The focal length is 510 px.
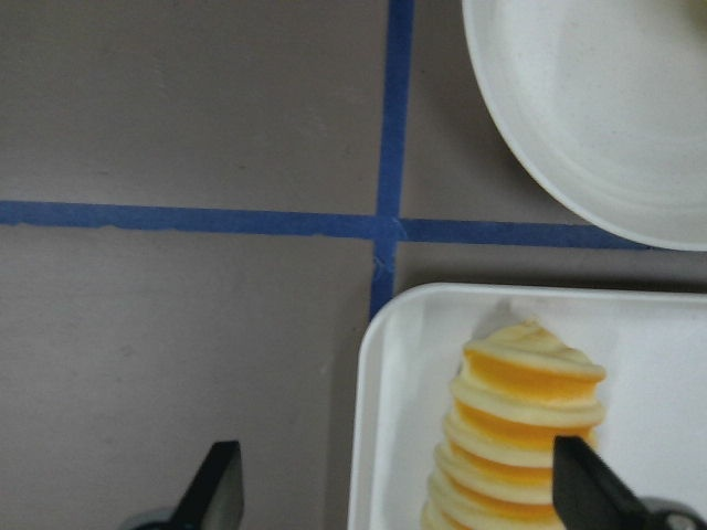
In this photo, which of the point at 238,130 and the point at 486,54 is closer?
the point at 486,54

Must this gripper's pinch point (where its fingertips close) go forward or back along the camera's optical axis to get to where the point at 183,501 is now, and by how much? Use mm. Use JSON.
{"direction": "back", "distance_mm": 47}

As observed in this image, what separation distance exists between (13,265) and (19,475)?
0.334 ft

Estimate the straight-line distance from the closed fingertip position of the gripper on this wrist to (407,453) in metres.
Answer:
0.086

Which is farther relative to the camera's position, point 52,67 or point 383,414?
point 383,414

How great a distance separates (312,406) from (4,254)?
0.482ft

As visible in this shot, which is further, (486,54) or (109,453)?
(109,453)

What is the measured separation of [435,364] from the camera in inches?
9.08

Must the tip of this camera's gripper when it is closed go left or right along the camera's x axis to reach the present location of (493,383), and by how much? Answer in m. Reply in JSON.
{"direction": "right", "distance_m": 0.042}

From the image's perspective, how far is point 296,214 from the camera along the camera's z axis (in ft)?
0.708

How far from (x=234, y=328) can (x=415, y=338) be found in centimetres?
8.0

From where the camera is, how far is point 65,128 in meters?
0.205

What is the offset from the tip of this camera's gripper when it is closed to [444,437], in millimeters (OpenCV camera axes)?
(26, 16, 58)

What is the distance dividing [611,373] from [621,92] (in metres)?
0.123

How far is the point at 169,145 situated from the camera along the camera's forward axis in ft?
0.682

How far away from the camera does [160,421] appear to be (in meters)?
0.235

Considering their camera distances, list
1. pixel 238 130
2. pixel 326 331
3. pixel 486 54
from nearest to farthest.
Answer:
1. pixel 486 54
2. pixel 238 130
3. pixel 326 331

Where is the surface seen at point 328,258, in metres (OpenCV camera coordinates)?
(-0.012, -0.003, 0.221)

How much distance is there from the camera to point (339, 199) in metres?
0.215

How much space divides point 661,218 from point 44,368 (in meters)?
0.269

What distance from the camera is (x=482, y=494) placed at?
0.664 ft

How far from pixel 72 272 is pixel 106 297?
17 mm

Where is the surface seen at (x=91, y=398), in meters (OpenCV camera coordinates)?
(-0.119, 0.060, 0.231)

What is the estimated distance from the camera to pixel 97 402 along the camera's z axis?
23.2 centimetres

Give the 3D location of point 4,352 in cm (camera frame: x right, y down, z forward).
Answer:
(-15.5, 3.9, 22.5)

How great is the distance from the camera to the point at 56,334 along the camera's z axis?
22.4cm

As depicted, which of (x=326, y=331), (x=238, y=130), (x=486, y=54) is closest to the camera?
(x=486, y=54)
